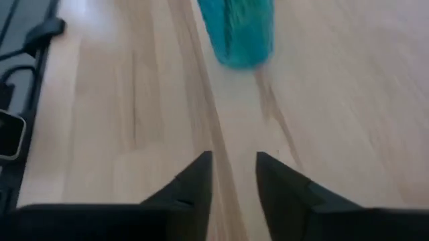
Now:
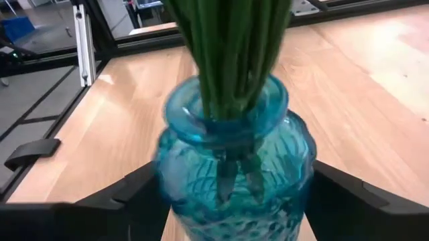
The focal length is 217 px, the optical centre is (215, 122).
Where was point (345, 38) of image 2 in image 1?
out of view
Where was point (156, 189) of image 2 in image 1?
on the gripper
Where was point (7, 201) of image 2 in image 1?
[45, 71]
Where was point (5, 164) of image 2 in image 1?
[24, 49]
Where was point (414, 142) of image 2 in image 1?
out of view
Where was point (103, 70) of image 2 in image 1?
out of view
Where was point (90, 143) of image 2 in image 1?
[94, 17]
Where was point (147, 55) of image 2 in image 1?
out of view
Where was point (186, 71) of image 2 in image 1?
out of view
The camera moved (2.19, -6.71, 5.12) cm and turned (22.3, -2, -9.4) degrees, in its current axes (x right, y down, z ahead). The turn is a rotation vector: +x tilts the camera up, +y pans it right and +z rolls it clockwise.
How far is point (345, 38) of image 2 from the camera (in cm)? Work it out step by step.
In image 1: out of view, so can't triangulate
Depth: about 36.9 cm
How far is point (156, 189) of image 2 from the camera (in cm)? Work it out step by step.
In image 1: it moves with the camera, so can't triangulate
Depth: about 7.8 cm
